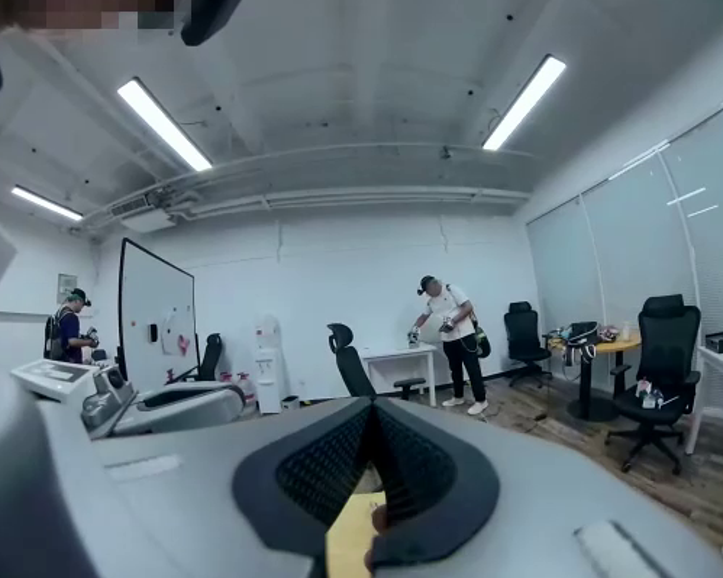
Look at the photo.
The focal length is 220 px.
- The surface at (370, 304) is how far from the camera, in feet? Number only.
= 9.4
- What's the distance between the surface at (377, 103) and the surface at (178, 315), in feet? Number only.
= 9.8
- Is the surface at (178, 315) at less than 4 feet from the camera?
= no
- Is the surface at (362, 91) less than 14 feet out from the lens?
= yes
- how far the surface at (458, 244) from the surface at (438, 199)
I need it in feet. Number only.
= 2.4
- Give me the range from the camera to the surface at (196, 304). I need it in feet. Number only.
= 9.4
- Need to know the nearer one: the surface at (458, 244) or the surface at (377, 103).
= surface at (377, 103)
